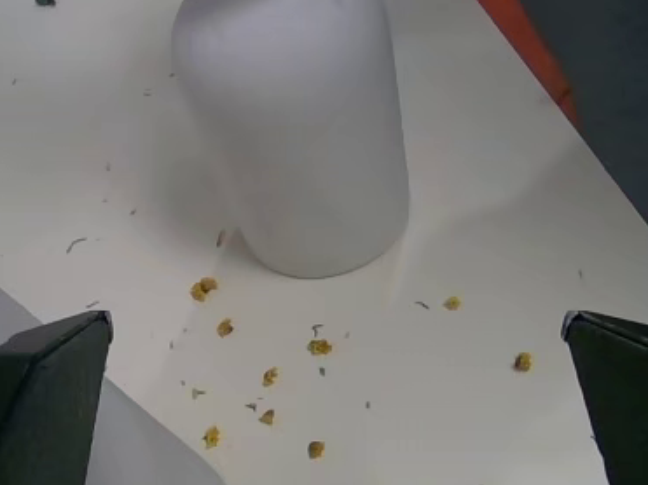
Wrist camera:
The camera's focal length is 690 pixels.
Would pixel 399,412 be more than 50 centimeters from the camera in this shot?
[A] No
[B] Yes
A

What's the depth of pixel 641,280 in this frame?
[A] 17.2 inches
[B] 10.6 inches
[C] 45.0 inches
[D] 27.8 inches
B

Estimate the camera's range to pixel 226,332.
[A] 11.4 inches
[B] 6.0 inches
A

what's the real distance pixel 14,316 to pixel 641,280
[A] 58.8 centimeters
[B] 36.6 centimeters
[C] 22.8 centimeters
C

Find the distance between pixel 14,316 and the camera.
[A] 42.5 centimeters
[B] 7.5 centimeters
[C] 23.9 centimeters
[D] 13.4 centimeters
D

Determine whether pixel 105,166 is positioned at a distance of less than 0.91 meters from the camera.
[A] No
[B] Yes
B

